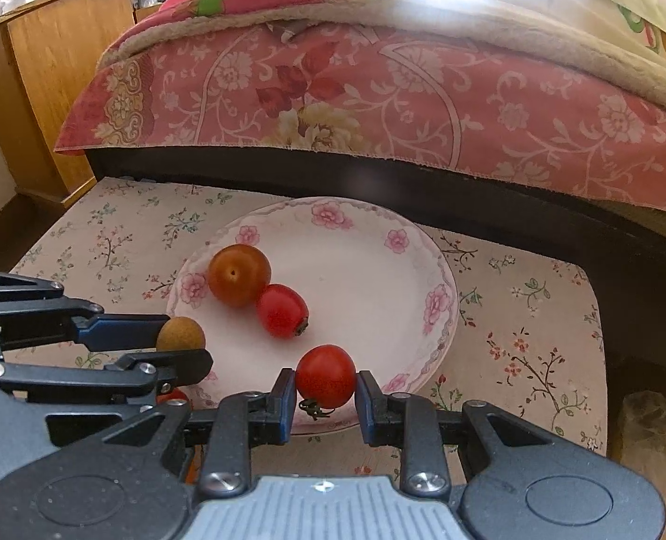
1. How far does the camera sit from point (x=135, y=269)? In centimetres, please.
27.8 centimetres
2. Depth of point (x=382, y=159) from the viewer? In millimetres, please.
270 millimetres
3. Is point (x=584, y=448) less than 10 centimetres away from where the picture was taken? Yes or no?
yes
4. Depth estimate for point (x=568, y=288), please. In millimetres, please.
229 millimetres
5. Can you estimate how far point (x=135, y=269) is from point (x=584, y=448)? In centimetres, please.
32.5 centimetres
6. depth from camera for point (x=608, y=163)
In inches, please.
7.5 inches
